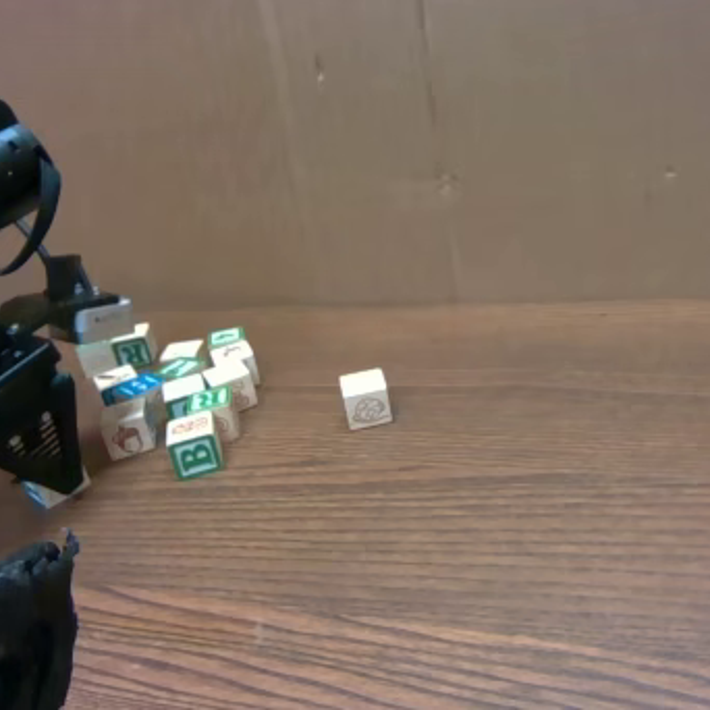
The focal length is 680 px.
By how much, and which way, is the cube at x=364, y=395 off to the side of the gripper? 4.4 centimeters left.
Robot, how far forward along the gripper's pointing direction is the cube at x=364, y=395 from your fingertips? 33.0 centimeters.
